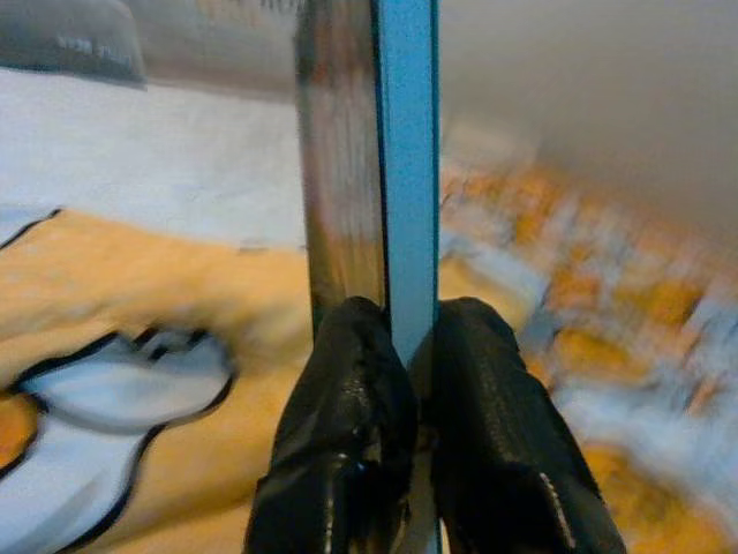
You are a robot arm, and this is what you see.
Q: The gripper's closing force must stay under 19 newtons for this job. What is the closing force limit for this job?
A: 19 newtons
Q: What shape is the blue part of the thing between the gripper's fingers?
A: A long, narrow, straight strip
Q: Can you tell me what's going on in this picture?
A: Two black gripper fingers are closed on a thin upright object with a blue edge, above fabric with a bold orange and white print.
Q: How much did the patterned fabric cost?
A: I can't tell the fabric's price from a photo.
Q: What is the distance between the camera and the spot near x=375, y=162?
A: ~3.0 inches
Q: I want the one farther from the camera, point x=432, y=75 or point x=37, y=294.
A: point x=37, y=294
